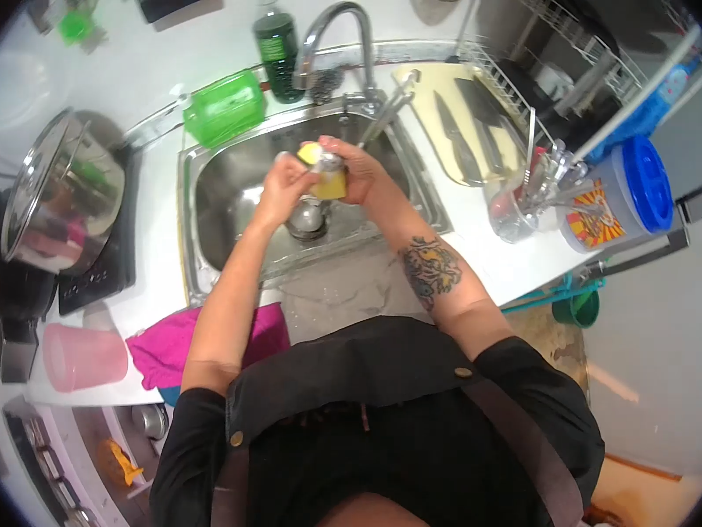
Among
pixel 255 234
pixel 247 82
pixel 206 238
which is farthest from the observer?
pixel 206 238

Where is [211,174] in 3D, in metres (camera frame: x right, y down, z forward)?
(-0.294, -0.187, 0.495)

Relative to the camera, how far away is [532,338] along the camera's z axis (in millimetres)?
1297

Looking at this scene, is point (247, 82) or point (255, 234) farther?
point (247, 82)

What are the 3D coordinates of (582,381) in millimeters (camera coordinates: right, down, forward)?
(1506, 769, 1153)

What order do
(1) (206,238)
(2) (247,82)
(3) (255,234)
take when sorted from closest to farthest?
(3) (255,234), (2) (247,82), (1) (206,238)

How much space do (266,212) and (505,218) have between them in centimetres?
36.7

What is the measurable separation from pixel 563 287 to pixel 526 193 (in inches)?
17.54

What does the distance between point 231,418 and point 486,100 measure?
722mm

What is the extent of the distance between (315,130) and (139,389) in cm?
63.5

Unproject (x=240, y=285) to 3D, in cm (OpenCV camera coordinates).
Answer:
(-14.1, 2.8, 32.8)

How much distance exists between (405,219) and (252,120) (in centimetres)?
38.4

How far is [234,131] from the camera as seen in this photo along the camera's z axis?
463 mm

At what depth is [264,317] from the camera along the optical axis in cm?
39.5

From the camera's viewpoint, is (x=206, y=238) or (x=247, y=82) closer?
(x=247, y=82)

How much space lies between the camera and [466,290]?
0.987 ft

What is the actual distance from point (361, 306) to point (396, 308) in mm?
53

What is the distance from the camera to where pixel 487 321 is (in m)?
0.264

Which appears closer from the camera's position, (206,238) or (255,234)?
(255,234)

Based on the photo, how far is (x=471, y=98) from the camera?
484mm

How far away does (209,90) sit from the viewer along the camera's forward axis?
415mm

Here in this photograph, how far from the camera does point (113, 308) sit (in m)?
0.394

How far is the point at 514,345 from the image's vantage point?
0.711 feet
